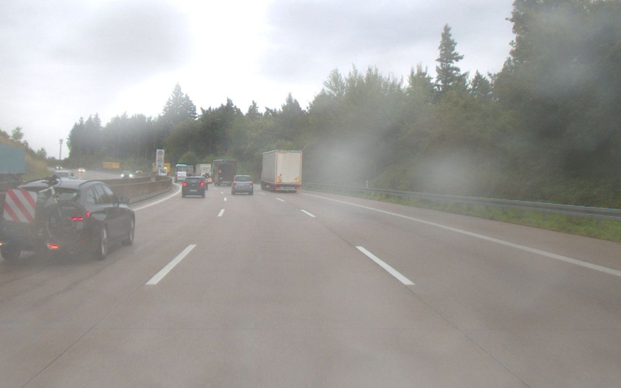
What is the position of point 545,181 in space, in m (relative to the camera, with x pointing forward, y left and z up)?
(33.96, -11.18, 0.57)

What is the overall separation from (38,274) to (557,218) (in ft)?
60.1

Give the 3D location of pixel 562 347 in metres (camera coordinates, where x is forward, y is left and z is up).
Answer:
(6.54, -2.29, -1.33)

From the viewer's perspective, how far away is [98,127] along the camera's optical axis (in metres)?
10.4

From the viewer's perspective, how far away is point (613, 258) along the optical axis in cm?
1397

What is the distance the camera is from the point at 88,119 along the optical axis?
10.5m

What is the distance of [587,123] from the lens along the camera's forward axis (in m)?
29.3

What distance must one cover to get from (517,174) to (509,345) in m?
33.1

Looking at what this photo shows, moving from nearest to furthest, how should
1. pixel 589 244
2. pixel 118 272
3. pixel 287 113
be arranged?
1. pixel 118 272
2. pixel 589 244
3. pixel 287 113

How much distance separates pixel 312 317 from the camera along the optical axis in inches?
307

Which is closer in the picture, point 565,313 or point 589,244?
point 565,313

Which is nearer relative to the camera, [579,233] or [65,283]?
[65,283]

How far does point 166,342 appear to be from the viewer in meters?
6.51

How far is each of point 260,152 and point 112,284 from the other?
5775 cm

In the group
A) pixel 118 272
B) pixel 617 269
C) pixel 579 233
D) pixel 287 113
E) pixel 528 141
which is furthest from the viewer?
pixel 287 113

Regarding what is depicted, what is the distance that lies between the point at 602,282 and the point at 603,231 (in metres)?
9.88

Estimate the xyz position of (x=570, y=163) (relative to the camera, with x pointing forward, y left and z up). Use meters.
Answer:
(34.71, -12.61, 1.40)

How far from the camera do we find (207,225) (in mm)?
22213

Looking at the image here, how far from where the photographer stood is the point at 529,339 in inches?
268

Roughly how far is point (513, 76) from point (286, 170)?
111 ft

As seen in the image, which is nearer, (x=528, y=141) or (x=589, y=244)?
(x=589, y=244)

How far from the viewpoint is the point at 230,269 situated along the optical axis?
38.2 feet

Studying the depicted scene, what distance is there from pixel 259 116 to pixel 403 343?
61.4 m
